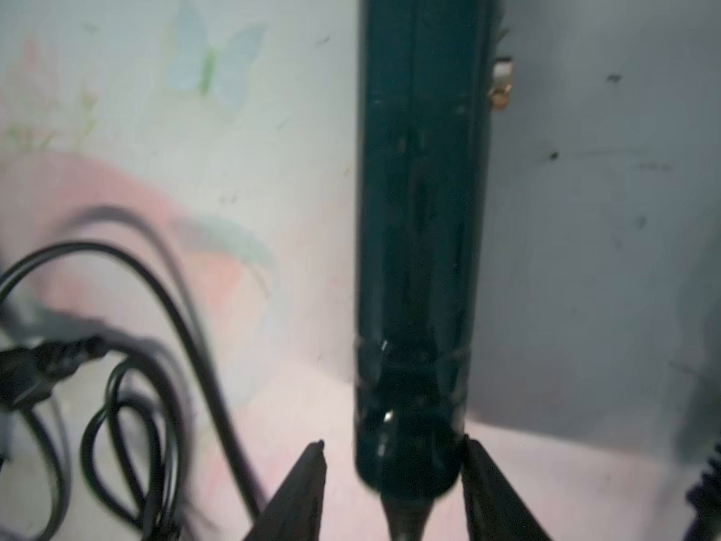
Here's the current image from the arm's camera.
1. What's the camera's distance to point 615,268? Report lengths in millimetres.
approx. 85 millimetres
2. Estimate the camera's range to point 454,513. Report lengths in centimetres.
approx. 10.7 centimetres
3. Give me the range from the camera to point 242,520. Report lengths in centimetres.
approx. 13.8 centimetres
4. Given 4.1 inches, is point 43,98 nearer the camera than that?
no
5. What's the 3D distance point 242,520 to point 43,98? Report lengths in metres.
approx. 0.200 metres
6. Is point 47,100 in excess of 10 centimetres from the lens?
yes
